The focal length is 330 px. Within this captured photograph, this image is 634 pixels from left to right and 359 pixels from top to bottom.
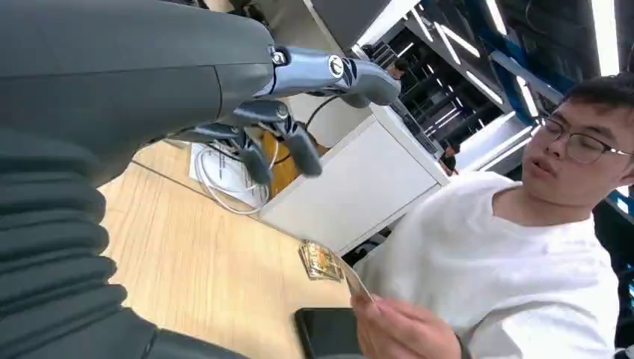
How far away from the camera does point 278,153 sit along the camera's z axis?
0.641 meters

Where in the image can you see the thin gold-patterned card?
(350,276)

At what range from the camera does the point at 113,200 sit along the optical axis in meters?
0.335
